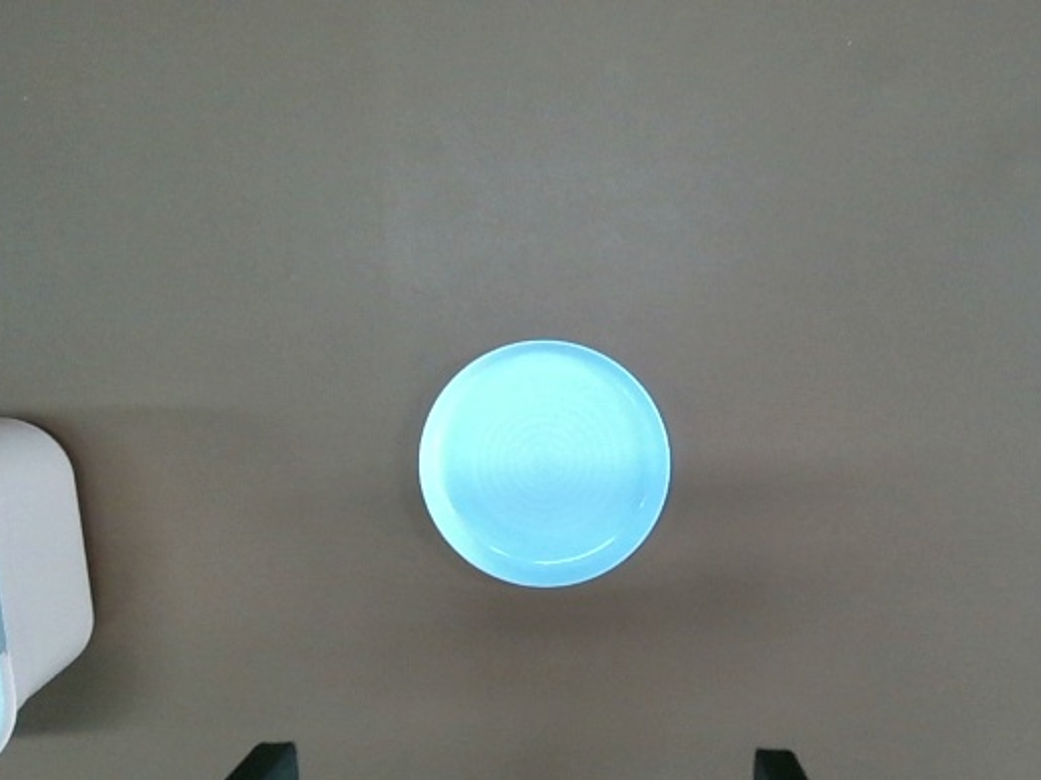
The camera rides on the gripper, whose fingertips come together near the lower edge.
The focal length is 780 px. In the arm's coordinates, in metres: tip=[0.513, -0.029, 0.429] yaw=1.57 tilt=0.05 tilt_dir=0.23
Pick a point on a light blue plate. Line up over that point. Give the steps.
Light blue plate: pixel (546, 442)
Going straight down, the gripper lands at: (557, 468)
Gap right in the image ≈ -0.009 m
Gap up in the image ≈ 0.020 m
Image right, in the arm's axes = (cos(yaw), sin(yaw)) = (cos(1.57), sin(1.57)) = (0.001, 1.000)
Image up, in the arm's axes = (-sin(yaw), cos(yaw)) = (-1.000, 0.001)
Move = gap right × image right + gap up × image up = -0.009 × (0.001, 1.000) + 0.020 × (-1.000, 0.001) = (-0.020, -0.009) m
New position = tip + move = (0.513, -0.029) + (-0.020, -0.009) = (0.493, -0.038) m
Distance to move = √((-0.020)² + (-0.009)²) = 0.022 m
Lined up to begin with (within 0.02 m)? 0.022 ≥ 0.02, so no
